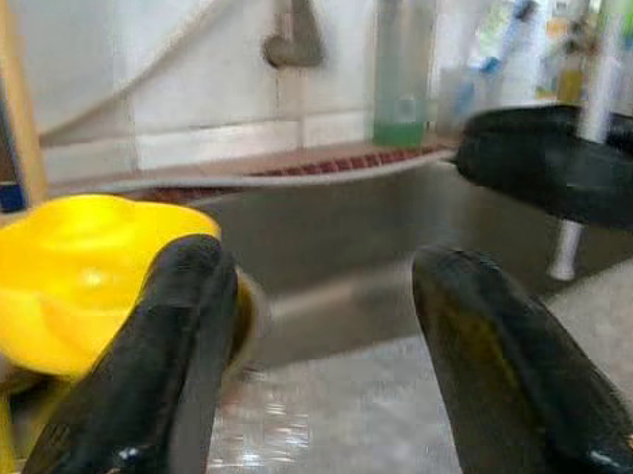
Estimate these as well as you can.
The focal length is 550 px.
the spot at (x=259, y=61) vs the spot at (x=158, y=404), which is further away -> spot at (x=259, y=61)
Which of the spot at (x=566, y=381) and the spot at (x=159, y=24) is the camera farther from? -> spot at (x=159, y=24)
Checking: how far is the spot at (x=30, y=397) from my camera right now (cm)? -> 20.7
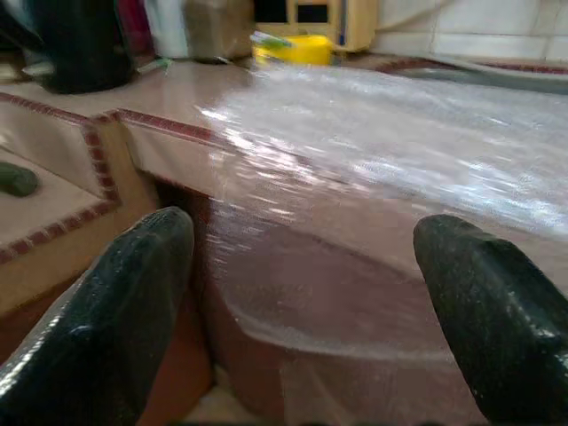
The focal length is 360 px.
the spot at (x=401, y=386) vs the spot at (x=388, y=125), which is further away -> spot at (x=401, y=386)
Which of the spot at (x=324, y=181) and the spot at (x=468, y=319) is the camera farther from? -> spot at (x=324, y=181)
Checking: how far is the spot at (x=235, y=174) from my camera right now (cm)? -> 34.7
